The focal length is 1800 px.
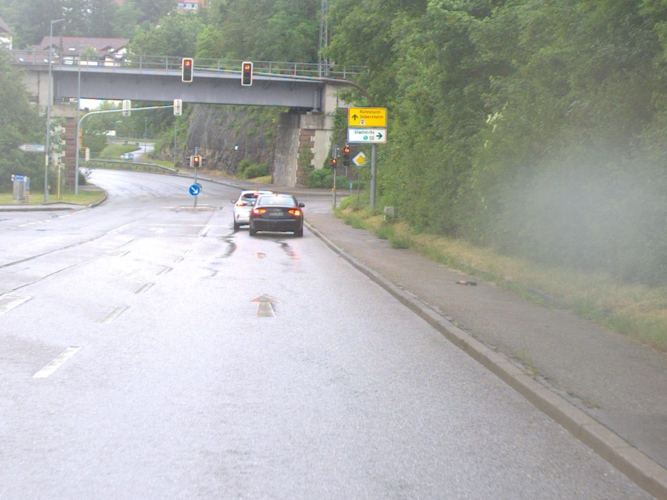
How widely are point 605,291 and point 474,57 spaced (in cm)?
2309

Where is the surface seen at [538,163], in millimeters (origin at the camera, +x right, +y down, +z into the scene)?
(4143, -1728, 36571)

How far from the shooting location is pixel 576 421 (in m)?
11.8

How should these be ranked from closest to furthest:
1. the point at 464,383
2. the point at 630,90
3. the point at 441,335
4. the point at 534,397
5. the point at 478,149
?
the point at 534,397, the point at 464,383, the point at 441,335, the point at 630,90, the point at 478,149

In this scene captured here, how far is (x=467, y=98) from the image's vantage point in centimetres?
4851

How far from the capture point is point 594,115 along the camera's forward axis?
30028mm

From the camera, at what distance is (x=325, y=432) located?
1136 centimetres

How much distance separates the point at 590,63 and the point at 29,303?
14653 mm

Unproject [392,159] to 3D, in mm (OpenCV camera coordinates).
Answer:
(2617, -3970, 80030)

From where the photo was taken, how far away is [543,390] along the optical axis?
13305 mm

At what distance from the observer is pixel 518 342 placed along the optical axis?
17.2 meters

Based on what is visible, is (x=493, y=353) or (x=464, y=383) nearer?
(x=464, y=383)

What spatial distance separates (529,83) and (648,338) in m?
20.7

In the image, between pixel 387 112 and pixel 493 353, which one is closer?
pixel 493 353

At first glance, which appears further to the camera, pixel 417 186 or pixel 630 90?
pixel 417 186

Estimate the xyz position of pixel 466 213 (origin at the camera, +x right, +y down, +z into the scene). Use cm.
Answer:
(359, -97, 4865)

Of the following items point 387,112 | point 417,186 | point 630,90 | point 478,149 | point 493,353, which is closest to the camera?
point 493,353

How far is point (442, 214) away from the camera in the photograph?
5374 cm

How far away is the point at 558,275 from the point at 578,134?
492 centimetres

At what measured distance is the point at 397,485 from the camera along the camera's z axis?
371 inches

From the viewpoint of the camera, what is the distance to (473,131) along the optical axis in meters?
47.3

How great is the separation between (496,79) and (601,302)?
908 inches

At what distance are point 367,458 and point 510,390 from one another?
3792 millimetres
